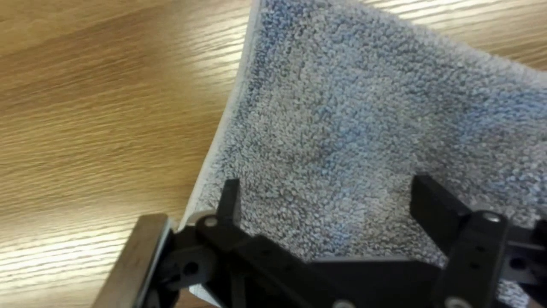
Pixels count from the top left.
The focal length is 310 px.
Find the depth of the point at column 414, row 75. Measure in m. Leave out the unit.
0.170
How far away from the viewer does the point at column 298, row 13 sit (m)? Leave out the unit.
0.179
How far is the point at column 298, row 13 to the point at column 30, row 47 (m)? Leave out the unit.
0.198
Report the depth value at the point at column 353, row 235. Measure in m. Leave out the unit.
0.180
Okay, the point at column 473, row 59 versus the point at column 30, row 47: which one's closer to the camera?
point at column 473, row 59
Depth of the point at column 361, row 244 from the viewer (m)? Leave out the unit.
0.179
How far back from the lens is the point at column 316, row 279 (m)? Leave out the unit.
0.076
